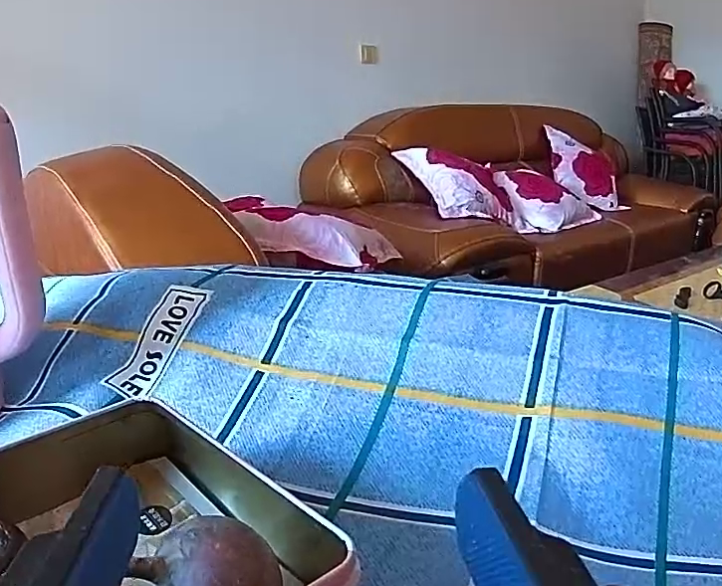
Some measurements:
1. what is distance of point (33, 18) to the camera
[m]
About 1.810 m.
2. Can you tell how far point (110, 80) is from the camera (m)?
About 2.039 m.
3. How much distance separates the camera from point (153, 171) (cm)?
About 119.5 cm.
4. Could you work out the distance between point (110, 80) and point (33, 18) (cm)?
About 38.7 cm.
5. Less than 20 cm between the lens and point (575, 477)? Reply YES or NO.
NO.
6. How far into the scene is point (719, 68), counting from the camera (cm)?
About 344.3 cm.
